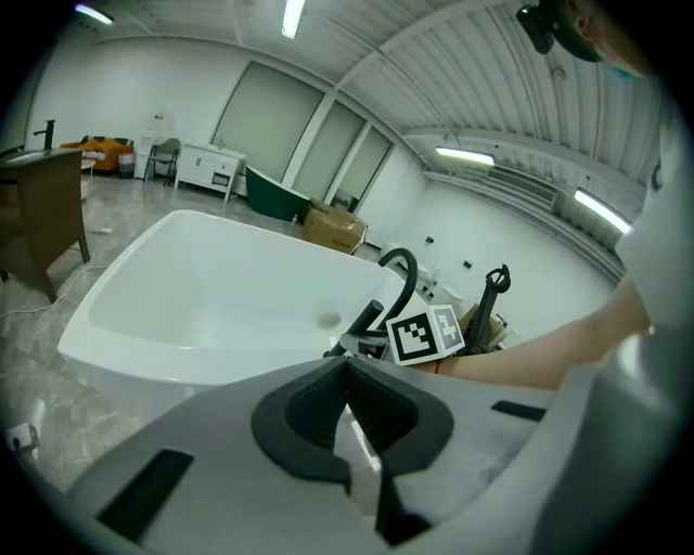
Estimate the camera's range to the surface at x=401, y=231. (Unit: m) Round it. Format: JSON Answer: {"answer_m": 4.45}
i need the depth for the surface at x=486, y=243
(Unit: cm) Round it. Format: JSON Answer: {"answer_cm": 266}
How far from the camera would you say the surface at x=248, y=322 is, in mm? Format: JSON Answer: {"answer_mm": 835}
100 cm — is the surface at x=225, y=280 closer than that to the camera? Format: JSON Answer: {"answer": true}
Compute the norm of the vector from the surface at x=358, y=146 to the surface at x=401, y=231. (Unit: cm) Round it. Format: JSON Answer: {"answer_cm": 248}
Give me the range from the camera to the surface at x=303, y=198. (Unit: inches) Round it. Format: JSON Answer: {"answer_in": 106}
